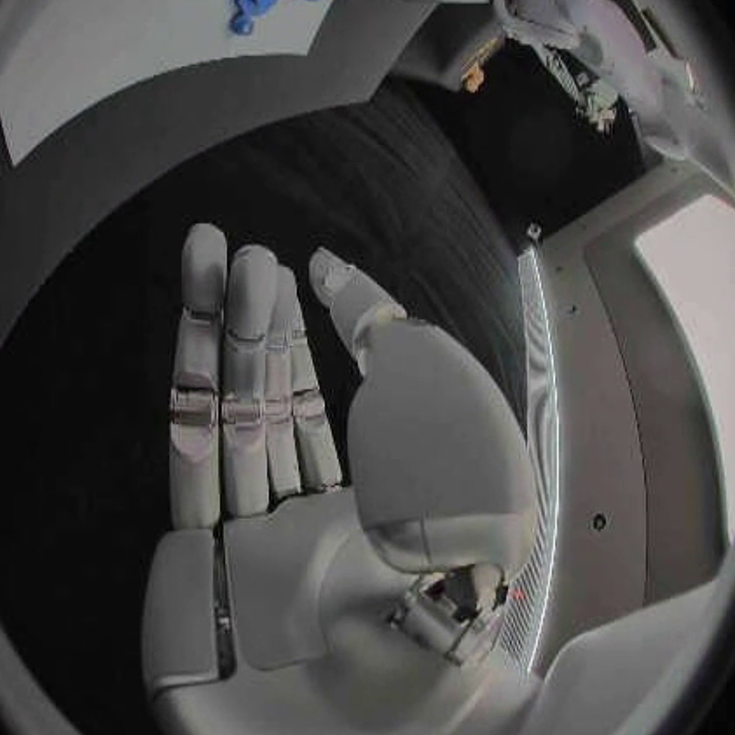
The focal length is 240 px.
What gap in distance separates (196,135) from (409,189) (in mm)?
1176

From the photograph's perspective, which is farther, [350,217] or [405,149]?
[405,149]

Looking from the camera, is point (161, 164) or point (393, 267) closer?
point (161, 164)

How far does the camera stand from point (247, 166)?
0.589 meters

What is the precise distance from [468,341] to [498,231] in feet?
5.013

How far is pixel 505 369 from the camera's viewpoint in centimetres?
152.4

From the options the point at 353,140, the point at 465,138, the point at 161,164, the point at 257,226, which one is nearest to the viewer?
the point at 161,164

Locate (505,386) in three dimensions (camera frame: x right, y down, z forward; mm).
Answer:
(946, 111, 1479)

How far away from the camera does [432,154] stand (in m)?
1.440

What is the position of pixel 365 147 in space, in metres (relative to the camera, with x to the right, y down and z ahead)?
(0.012, -0.877, 0.981)

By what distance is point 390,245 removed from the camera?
0.955 m

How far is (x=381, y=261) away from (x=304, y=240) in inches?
13.03

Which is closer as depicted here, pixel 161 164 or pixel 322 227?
pixel 161 164

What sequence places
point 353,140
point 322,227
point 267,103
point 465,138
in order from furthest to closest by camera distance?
1. point 465,138
2. point 353,140
3. point 322,227
4. point 267,103

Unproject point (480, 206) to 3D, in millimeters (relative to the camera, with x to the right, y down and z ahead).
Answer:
(1081, -1171, 1871)

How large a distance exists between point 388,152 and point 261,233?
0.909m

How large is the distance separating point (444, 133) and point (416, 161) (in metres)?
0.993

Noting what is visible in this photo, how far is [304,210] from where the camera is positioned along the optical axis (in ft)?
2.331

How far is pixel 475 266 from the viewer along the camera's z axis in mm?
1479

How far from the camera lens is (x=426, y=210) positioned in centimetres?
120.9

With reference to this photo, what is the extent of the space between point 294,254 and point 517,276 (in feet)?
8.113

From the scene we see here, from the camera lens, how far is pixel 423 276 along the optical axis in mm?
1064

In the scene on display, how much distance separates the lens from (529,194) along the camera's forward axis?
74.71 inches
